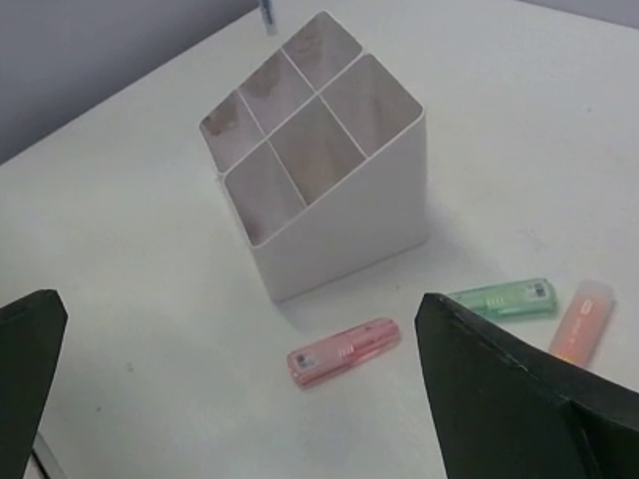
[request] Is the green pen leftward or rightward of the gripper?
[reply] right
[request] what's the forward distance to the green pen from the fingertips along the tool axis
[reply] about 16.7cm
